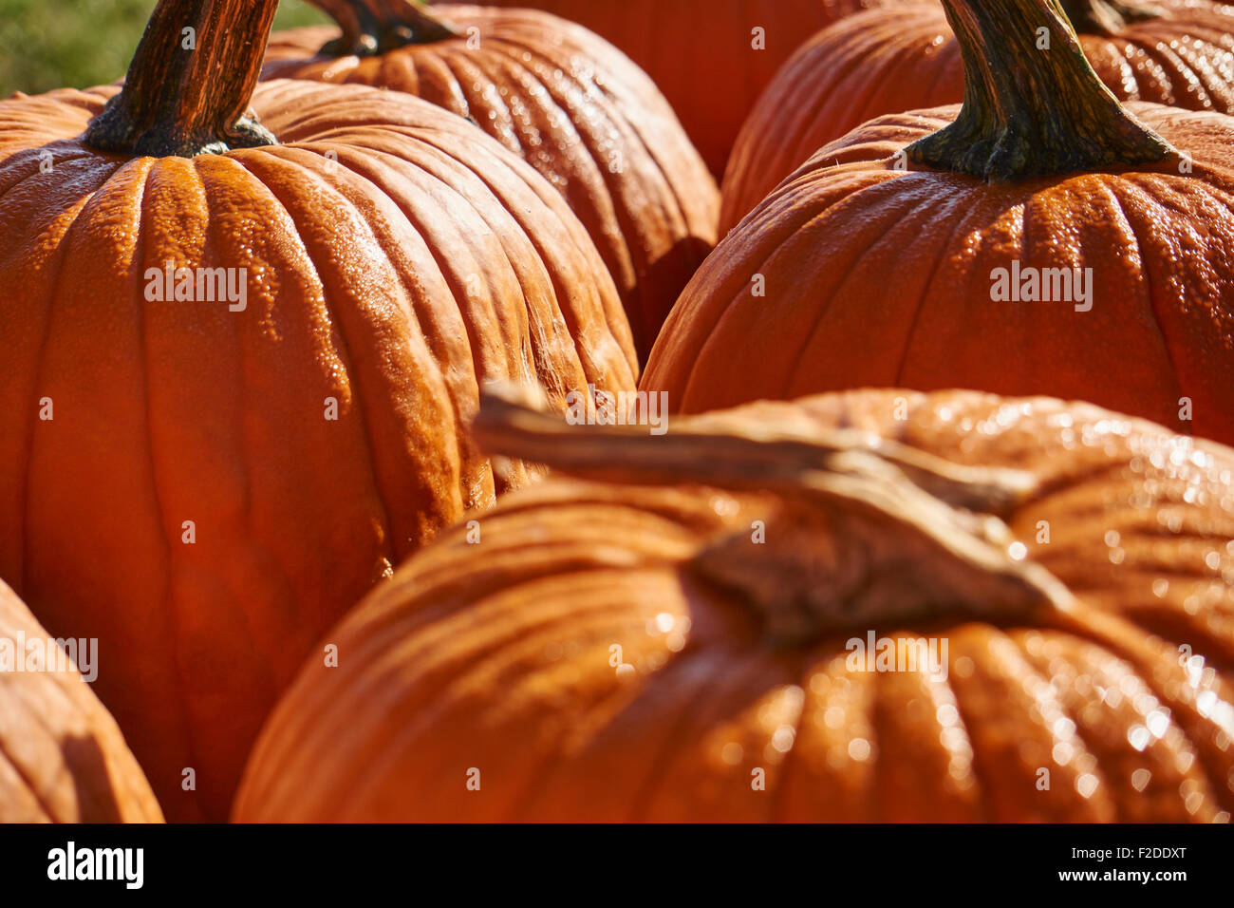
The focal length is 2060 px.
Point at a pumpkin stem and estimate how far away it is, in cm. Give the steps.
Location: (818, 517)
Opposite edges: (477, 418), (1070, 595)
Span in the image = √((1070 - 477)² + (595 - 418)²) = 619 px
Real span ≈ 16.0 cm
Distance = focal length · real span / span in the image = 2060 · 16.0 / 619 = 53.2 cm
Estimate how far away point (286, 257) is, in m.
0.710
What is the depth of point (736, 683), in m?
0.525
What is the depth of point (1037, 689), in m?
0.521
